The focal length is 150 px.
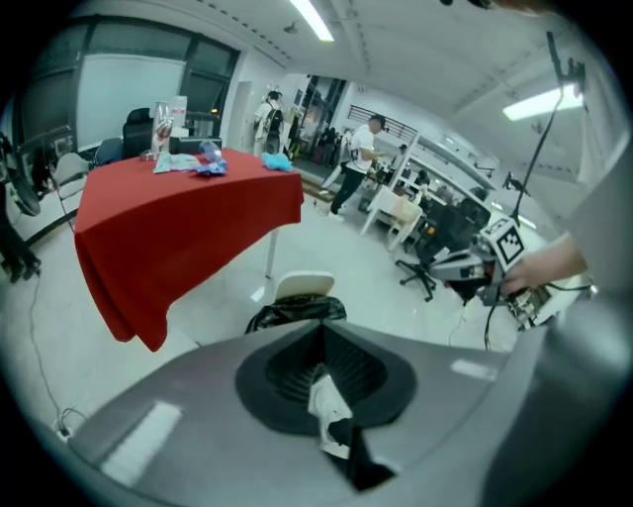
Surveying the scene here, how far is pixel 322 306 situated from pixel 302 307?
0.239 feet

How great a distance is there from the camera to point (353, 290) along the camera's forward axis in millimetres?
1310

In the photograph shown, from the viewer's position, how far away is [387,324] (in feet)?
3.699

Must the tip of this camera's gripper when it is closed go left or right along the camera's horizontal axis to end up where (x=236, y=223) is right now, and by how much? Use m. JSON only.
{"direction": "left", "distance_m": 0.282}

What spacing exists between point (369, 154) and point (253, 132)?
7.842 ft

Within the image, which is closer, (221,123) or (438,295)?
(438,295)

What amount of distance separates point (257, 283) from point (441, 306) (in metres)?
2.155

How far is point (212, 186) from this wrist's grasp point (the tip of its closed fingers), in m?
0.411

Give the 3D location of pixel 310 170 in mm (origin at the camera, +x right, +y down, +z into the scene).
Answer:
(-203, -2083, 3745)

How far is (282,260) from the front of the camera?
130.3cm

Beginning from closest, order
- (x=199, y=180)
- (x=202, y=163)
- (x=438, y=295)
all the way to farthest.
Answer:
(x=199, y=180), (x=202, y=163), (x=438, y=295)

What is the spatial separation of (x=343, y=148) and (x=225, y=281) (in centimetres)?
208.8

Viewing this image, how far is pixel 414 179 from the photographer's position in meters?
2.380

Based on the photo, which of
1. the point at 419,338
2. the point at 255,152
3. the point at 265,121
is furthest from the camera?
the point at 255,152

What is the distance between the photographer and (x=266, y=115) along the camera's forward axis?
1.980 m

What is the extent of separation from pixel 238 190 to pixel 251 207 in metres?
0.094

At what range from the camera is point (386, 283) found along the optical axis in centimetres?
153.8

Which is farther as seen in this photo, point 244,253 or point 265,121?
point 265,121

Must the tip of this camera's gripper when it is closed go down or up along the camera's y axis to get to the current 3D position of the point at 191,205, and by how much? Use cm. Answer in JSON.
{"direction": "up", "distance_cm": 15.7}

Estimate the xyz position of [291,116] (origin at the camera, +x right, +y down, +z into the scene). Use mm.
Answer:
(-693, -3475, 3141)

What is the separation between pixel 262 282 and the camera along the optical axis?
105.7 cm

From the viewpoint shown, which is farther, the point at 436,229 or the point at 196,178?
the point at 436,229

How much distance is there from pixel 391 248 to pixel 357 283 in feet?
3.728

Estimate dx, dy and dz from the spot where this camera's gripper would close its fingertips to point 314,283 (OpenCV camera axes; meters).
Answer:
(-0.019, 0.058, 0.351)

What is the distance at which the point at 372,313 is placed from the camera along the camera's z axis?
46.24 inches

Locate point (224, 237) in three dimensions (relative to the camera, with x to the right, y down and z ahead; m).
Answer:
(-0.304, -0.036, 0.438)

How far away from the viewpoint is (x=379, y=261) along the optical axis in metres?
1.829
